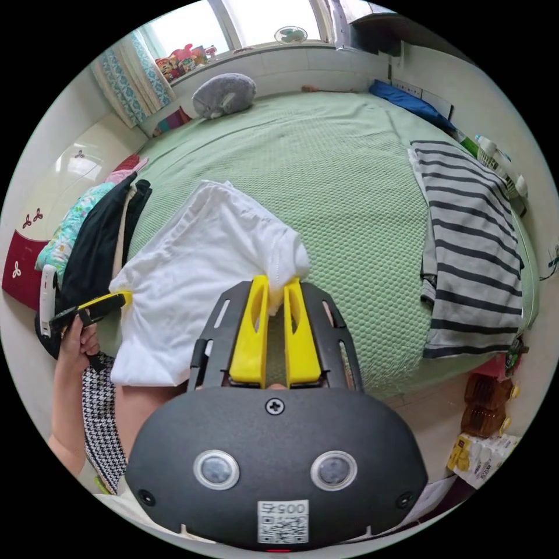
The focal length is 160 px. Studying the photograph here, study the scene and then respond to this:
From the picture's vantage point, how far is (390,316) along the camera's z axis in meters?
0.153

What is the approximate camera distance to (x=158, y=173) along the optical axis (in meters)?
0.419

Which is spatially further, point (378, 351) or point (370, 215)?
point (370, 215)

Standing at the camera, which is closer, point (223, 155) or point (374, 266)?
point (374, 266)

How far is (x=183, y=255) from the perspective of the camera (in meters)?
0.220

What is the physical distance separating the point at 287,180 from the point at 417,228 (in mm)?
216

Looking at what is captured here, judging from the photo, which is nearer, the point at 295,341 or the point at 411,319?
the point at 295,341

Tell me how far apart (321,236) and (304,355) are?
163mm

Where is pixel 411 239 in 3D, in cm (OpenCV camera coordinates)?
(17.7, -5.9, 17.4)

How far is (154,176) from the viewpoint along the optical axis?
0.429 meters

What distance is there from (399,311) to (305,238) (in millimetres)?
143

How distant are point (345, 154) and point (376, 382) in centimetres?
38.1

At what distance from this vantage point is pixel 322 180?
227mm

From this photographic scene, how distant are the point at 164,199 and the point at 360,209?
44.4cm

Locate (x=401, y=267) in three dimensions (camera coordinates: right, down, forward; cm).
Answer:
(14.6, -1.9, 16.5)

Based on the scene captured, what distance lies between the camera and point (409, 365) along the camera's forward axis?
0.141 meters

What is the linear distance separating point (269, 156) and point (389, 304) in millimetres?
360

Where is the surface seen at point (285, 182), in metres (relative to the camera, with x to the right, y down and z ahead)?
(0.007, -0.167, 0.241)

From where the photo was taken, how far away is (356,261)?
0.587 ft

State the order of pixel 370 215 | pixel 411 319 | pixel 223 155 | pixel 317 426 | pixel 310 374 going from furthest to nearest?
pixel 223 155, pixel 370 215, pixel 411 319, pixel 310 374, pixel 317 426

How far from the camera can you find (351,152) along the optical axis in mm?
246

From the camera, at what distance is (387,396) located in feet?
0.508

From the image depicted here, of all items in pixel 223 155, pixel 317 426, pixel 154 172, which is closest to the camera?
pixel 317 426
